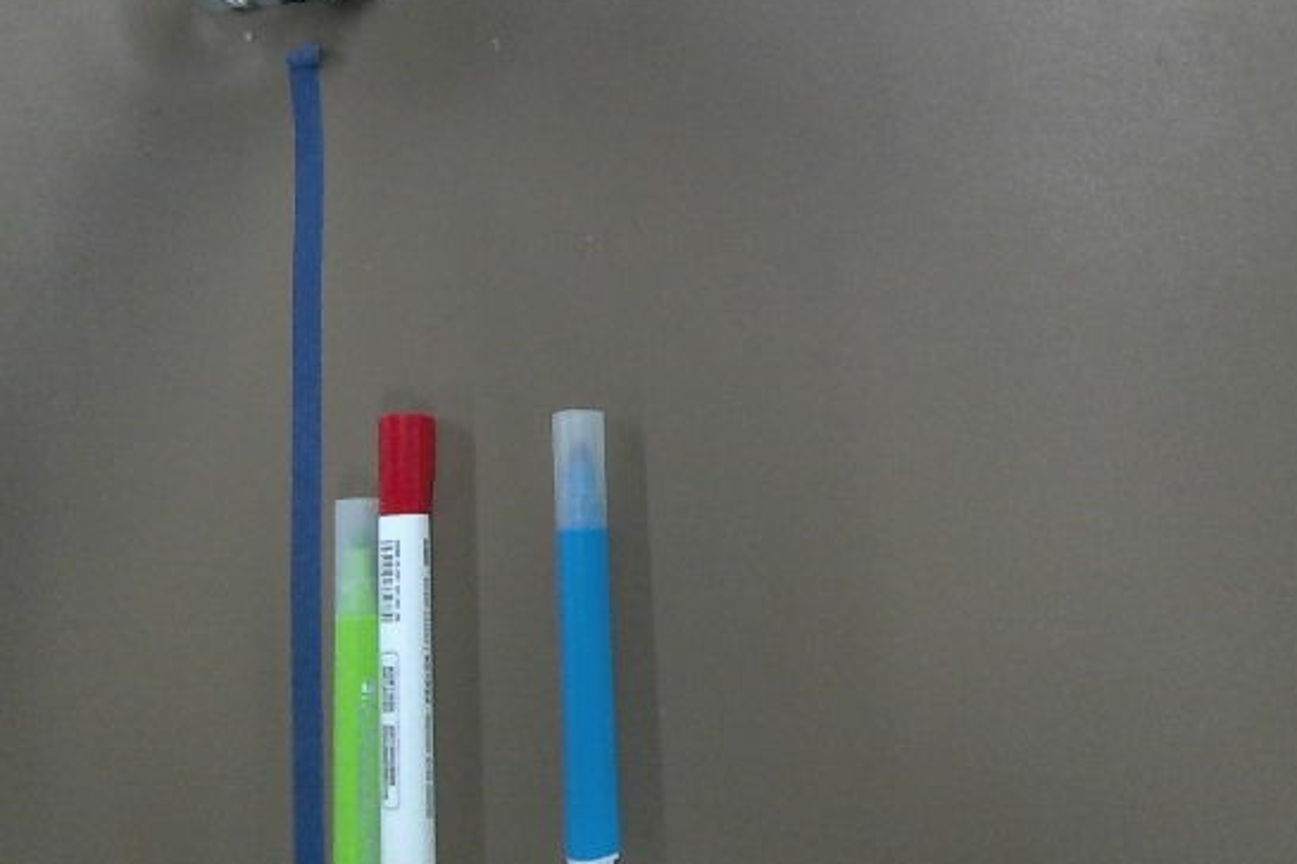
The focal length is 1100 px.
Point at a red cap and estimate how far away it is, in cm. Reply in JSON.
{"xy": [405, 432], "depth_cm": 33.7}
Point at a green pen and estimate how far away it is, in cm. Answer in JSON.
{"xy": [358, 629], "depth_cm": 33.1}
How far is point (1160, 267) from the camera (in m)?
0.322
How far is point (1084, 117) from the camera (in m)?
0.332
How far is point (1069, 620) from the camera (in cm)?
31.2
